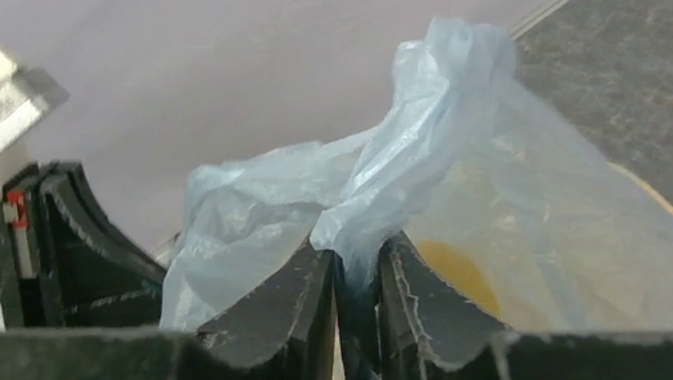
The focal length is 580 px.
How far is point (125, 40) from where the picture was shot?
0.66 m

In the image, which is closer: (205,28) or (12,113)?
(12,113)

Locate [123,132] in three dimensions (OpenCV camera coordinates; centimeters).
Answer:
(-26.8, -7.4, 73.3)

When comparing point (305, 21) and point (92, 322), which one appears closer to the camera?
point (92, 322)

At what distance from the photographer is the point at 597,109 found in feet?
1.90

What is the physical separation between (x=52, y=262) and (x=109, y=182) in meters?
0.47

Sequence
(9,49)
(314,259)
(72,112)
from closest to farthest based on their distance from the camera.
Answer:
(314,259)
(9,49)
(72,112)

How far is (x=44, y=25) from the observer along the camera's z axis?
62.8 centimetres

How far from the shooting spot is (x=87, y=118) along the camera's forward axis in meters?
0.71

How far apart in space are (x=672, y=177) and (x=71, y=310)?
1.596 ft

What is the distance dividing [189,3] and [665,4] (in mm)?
532

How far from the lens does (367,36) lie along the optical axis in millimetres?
740

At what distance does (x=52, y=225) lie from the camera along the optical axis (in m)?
0.33

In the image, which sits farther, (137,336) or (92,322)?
(92,322)

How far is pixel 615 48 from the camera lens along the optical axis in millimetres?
611

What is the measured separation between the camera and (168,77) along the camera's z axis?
2.304 ft

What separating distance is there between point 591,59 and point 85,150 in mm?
617

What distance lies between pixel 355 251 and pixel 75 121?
670mm

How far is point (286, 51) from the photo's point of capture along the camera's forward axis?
0.72 meters

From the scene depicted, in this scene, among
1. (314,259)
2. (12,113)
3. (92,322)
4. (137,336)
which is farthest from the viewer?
(92,322)

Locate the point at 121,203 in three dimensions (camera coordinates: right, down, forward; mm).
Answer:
(-293, 18, 801)

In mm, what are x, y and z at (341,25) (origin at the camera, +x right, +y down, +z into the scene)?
(6, -208, 720)

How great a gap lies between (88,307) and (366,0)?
1.669ft
